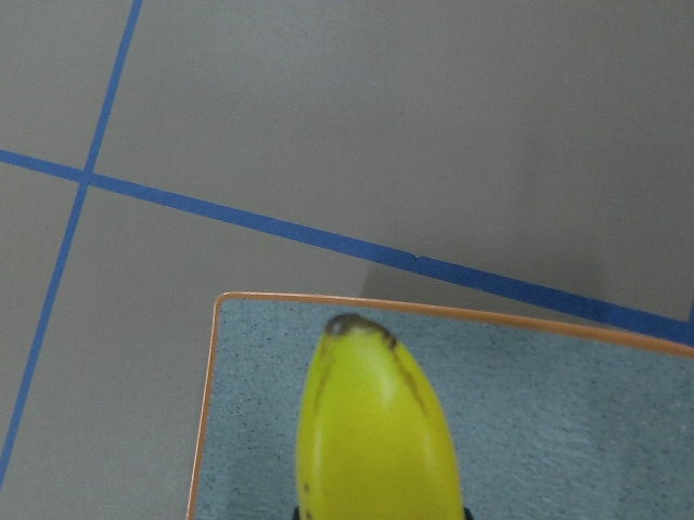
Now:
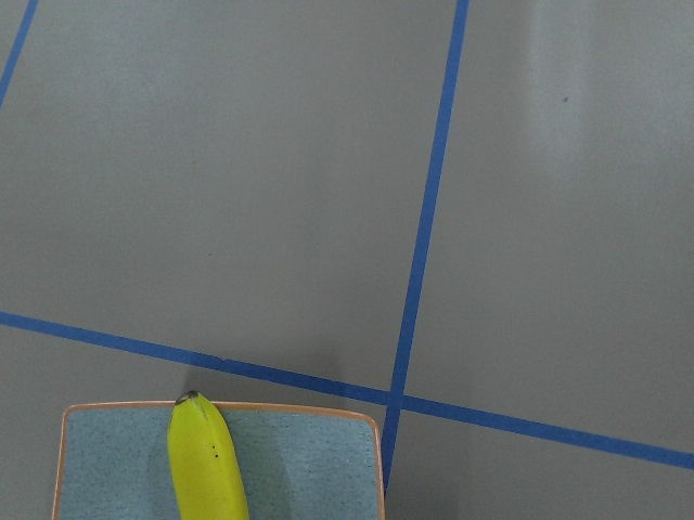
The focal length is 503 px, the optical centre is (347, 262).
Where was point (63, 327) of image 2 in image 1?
[219, 207]
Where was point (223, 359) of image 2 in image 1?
[417, 256]
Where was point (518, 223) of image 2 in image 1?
out of view
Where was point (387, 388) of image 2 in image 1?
[684, 317]
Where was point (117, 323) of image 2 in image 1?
[281, 203]
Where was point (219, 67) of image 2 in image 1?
out of view
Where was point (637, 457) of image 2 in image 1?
out of view
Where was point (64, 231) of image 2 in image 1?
[223, 90]
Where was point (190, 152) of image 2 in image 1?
out of view
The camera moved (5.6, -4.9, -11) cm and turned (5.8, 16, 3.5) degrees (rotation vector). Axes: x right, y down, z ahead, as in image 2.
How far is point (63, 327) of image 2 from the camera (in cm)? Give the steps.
In image 1: (219, 207)
Lens distortion: small
Corrected for the turn = (219, 207) rotated by (-5.8, -16, -3.5) degrees = (53, 268)
Shift in y = 268 - 327 = -59 px
Pixels from centre = 268 - 262 = 6 px
Depth = (focal length * move down - pixels from centre * move ahead) / shift = (503 * (-4.9) - 6 * (-11)) / (-59) = (-2464.7 - (-66)) / (-59) = -2398.7 / (-59) = 40.7 cm
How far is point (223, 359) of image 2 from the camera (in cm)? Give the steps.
In image 1: (417, 256)
Lens distortion: small
Corrected for the turn = (417, 256) rotated by (-5.8, -16, -3.5) degrees = (277, 307)
Shift in x = 277 - 223 = 54 px
Pixels from centre = 277 - 347 = -70 px
Depth = (focal length * move right - pixels from centre * move ahead) / shift = (503 * 5.6 - (-70) * (-11)) / 54 = (2816.8 - 770) / 54 = 2046.8 / 54 = 37.9 cm
